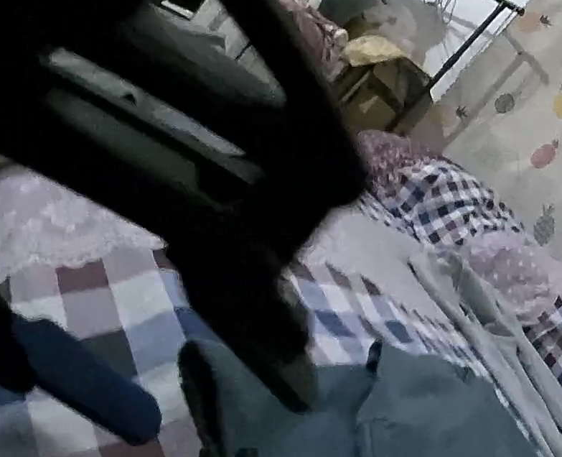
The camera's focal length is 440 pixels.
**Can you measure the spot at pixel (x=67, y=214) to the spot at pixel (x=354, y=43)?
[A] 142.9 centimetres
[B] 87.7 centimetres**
A

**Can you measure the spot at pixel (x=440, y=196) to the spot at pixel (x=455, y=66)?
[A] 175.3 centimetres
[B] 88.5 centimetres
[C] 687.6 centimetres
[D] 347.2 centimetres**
B

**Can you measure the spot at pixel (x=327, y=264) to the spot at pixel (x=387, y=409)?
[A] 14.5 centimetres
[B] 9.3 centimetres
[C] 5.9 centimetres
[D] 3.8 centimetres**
A

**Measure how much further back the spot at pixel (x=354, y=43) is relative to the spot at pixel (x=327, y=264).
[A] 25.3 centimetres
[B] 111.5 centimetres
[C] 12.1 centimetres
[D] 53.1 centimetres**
B

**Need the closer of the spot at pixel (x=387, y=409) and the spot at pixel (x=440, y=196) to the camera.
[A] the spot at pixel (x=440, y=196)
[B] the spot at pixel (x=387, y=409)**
B

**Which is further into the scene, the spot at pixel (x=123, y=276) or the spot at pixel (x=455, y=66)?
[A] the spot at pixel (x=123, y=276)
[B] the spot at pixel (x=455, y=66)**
B

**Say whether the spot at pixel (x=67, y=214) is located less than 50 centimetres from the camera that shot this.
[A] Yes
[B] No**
A

